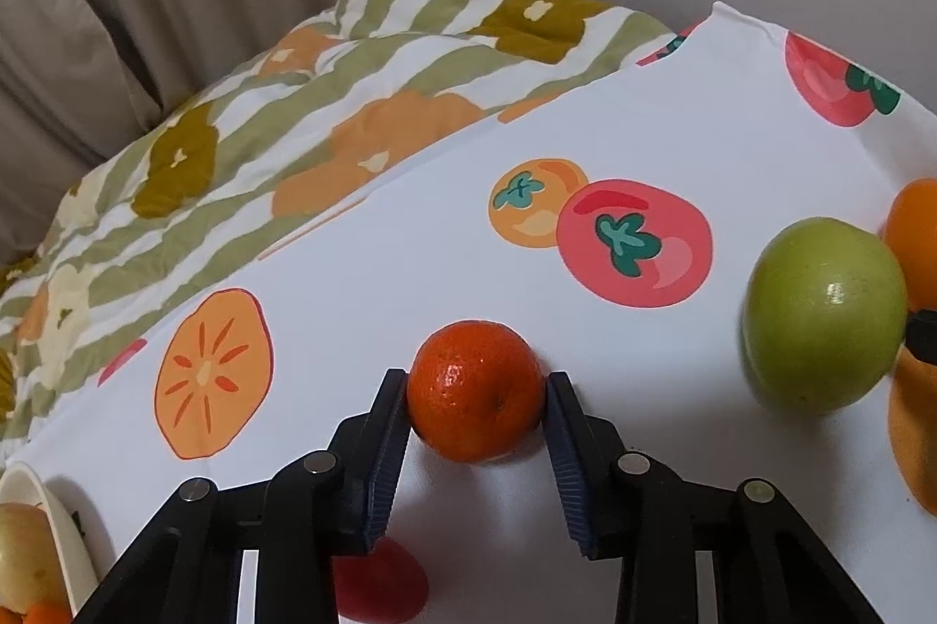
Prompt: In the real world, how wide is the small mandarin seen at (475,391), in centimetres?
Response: 3.6 cm

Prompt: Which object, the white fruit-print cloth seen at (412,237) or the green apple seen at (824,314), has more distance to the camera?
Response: the white fruit-print cloth

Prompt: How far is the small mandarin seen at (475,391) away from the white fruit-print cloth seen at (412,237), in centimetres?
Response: 9.5 cm

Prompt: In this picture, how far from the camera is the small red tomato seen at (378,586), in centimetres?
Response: 8.8 cm

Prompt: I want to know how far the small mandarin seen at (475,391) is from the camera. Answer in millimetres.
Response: 101 mm

